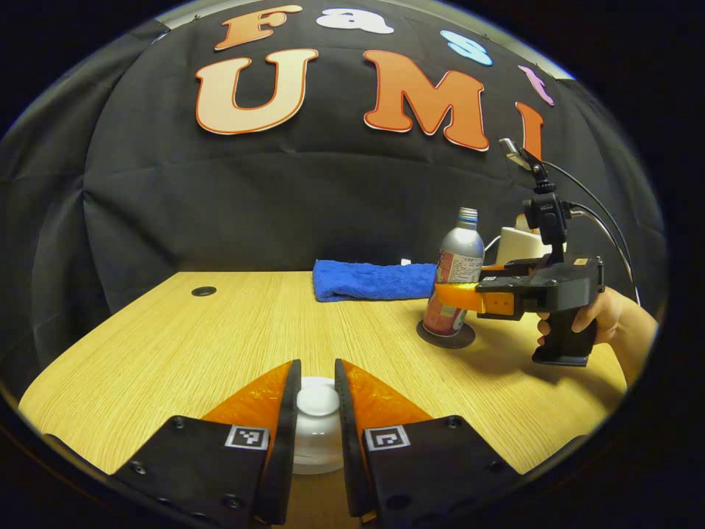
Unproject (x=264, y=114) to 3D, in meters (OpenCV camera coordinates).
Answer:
(-0.185, -0.402, 0.418)

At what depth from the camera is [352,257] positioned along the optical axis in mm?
592

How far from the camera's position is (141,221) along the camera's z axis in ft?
1.355

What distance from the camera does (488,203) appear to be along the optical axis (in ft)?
1.972

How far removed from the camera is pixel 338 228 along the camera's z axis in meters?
0.557

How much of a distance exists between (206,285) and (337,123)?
0.526 m

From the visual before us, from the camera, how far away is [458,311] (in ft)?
0.975

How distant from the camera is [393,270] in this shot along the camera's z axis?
0.543 metres

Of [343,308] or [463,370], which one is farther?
[343,308]

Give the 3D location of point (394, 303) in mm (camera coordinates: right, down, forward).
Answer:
(82, 82, 439)

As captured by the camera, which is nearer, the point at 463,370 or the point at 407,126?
the point at 463,370

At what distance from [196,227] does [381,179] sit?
468mm

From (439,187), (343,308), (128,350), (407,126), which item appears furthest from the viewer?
(439,187)

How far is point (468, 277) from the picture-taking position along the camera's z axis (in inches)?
10.31

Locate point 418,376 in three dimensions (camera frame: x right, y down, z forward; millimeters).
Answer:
(81, 144, 238)

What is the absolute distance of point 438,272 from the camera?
0.961 feet

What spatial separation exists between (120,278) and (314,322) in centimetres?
59.0

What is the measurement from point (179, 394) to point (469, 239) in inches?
14.77

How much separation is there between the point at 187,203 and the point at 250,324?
0.381 m

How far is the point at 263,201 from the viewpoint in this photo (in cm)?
49.6

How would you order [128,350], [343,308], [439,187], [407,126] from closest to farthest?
1. [128,350]
2. [343,308]
3. [407,126]
4. [439,187]

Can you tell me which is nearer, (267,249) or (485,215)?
(267,249)

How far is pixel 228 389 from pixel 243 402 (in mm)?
150
